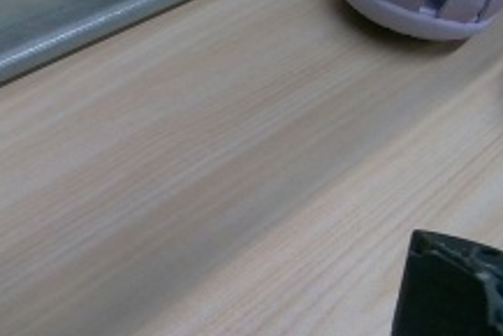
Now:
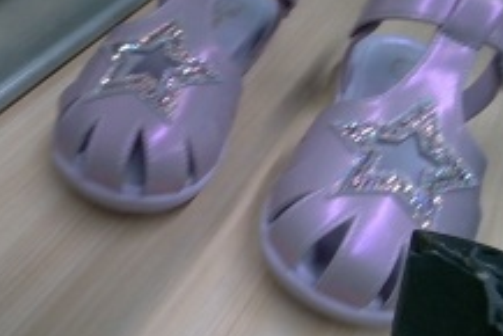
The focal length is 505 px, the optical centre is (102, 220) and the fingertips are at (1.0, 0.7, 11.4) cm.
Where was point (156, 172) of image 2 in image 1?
out of view
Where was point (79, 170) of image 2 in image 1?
out of view
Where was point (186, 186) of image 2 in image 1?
[471, 22]
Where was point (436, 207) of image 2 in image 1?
out of view
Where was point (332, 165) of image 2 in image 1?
out of view
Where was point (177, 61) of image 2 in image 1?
out of view
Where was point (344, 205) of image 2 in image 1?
out of view
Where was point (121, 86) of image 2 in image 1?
out of view
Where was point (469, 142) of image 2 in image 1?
out of view
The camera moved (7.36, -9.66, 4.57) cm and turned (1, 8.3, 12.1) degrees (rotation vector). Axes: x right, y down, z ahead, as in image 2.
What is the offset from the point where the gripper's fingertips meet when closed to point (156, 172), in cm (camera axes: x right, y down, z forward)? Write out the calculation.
Same point in image 1: out of view, so can't triangulate
Depth ≈ 17.7 cm
Right of the camera = (x - centre x) * depth / focal length = (156 - 102) * 17.7 / 505 = 1.9 cm
Down from the camera = (y - centre y) * depth / focal length = (172 - 220) * 17.7 / 505 = -1.7 cm
Offset = (right, down, depth) - fingertips = (1.9, -1.7, 17.7) - (1.0, 0.7, 11.4) = (0.9, -2.4, 6.3) cm
Is that point where the fingertips would close? no
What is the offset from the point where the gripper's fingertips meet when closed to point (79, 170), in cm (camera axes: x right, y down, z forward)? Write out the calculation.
Same point in image 1: out of view, so can't triangulate
Depth ≈ 18.7 cm
Right of the camera = (x - centre x) * depth / focal length = (79 - 102) * 18.7 / 505 = -0.9 cm
Down from the camera = (y - centre y) * depth / focal length = (170 - 220) * 18.7 / 505 = -1.9 cm
Offset = (right, down, depth) - fingertips = (-0.9, -1.9, 18.7) - (1.0, 0.7, 11.4) = (-1.9, -2.6, 7.3) cm
Is that point where the fingertips would close? no
